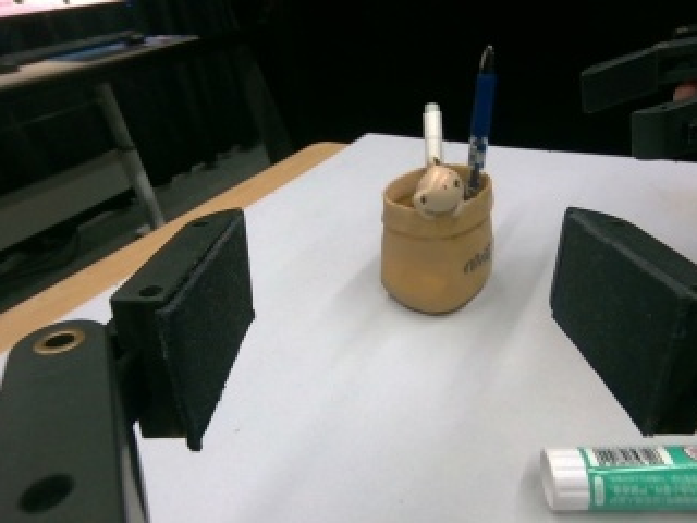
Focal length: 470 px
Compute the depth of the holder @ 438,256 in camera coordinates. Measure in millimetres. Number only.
299
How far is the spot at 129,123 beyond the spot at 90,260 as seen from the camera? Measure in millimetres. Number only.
324
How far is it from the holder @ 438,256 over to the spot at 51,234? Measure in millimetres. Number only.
2150
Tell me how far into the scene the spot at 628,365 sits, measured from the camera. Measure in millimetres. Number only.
83
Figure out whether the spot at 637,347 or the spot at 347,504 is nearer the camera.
spot at 637,347
